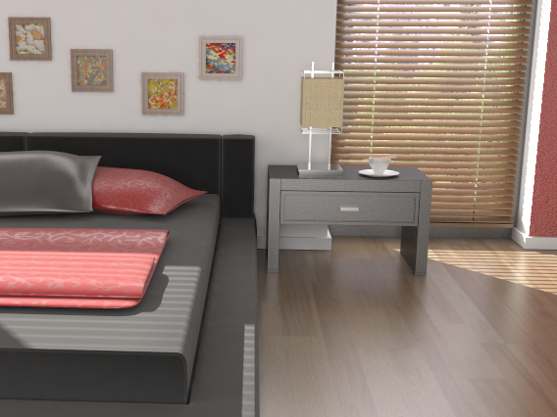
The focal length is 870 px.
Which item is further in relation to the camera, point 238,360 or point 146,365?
point 238,360

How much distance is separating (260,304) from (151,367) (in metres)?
1.42

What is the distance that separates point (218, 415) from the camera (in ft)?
6.43

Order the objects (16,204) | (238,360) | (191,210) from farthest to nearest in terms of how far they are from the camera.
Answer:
(191,210) > (16,204) > (238,360)

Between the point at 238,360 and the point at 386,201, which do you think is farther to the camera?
the point at 386,201

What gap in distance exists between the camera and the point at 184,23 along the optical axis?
4093mm

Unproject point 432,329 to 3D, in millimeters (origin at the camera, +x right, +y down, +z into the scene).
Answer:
(553, 438, 3185)

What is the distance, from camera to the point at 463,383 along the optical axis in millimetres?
2696

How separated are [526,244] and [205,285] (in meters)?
2.20

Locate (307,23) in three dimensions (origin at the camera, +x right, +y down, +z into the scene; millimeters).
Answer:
(130, -858, 4112)

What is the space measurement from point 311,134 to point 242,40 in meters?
0.57

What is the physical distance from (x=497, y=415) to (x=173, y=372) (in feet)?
3.27

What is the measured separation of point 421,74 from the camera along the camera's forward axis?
445 centimetres

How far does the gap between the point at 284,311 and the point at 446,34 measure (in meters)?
1.89

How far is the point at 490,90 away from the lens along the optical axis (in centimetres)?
447

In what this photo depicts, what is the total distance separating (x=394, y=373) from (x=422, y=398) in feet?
0.65

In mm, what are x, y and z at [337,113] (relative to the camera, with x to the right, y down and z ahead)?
(258, -420, 3895)

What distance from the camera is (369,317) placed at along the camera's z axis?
10.8 feet

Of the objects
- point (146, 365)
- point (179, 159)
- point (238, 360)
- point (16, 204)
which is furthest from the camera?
point (179, 159)

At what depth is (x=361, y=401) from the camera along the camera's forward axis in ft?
8.29

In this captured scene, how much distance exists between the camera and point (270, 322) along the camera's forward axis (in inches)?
126

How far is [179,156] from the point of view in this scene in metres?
4.03

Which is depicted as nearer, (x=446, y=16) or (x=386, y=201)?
(x=386, y=201)
